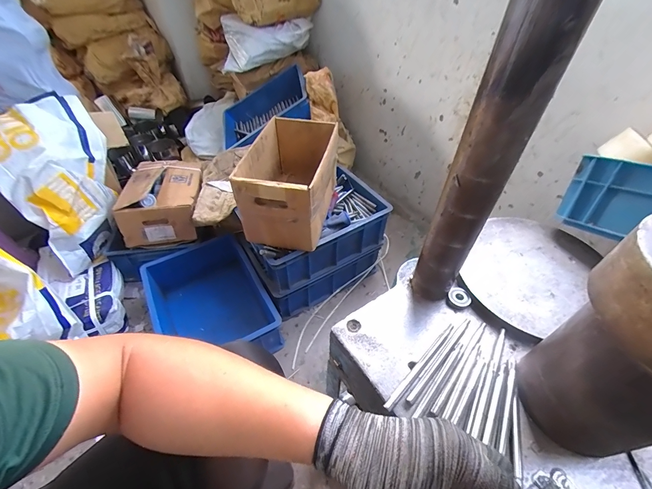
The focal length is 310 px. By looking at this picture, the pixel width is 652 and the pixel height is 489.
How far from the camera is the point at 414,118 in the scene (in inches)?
44.19

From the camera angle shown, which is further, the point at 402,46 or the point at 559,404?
the point at 402,46

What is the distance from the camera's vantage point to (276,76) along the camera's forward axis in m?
1.265

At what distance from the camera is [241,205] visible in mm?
715

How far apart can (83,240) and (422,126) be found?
1163mm

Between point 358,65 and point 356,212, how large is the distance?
0.666 m

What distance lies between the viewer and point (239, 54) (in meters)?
1.264

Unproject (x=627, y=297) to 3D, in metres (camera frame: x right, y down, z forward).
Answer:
(0.251, 0.044, 0.256)

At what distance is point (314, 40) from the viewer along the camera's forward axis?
133.8cm

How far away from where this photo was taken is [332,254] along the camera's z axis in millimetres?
885

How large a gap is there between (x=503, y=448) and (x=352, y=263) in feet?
2.115

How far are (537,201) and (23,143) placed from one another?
1.443 m

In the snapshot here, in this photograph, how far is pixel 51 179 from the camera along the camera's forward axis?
0.839 metres

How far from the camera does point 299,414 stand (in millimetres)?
274

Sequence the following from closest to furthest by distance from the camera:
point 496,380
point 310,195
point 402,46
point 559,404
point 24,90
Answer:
point 559,404
point 496,380
point 310,195
point 402,46
point 24,90

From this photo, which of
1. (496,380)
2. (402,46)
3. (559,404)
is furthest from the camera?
(402,46)

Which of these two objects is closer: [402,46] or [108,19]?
[402,46]

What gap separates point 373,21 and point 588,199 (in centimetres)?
93.5

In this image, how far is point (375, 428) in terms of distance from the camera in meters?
0.257

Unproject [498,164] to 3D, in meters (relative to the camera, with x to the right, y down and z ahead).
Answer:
(0.182, -0.084, 0.325)

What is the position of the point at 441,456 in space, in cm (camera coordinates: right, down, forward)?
(8.6, 15.7, 22.8)

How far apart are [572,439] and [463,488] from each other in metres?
0.244

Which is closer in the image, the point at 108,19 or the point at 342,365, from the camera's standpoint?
the point at 342,365
